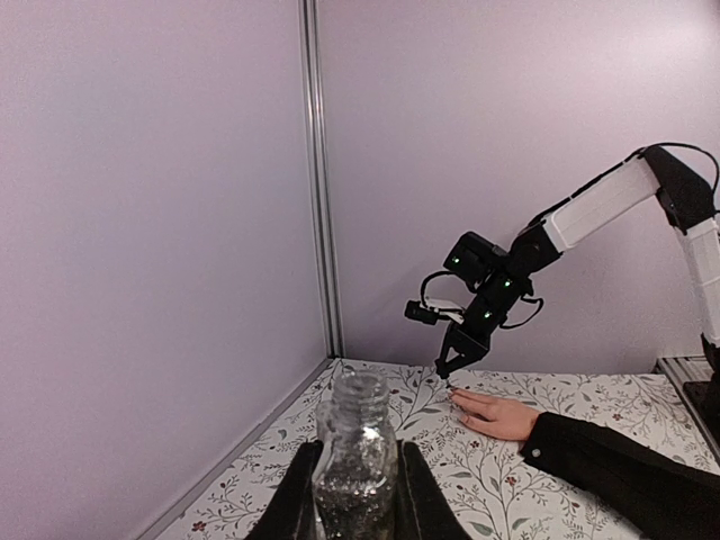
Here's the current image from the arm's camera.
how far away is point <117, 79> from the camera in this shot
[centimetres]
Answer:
Approximately 34 cm.
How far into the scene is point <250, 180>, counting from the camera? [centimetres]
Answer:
Approximately 60 cm.
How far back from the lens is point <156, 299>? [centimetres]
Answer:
Approximately 43 cm.
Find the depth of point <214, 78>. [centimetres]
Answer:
Approximately 50 cm.
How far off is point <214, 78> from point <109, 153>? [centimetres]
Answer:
Approximately 22 cm.
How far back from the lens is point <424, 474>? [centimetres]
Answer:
Approximately 7 cm.
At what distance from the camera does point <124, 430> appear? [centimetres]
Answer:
Approximately 36 cm.
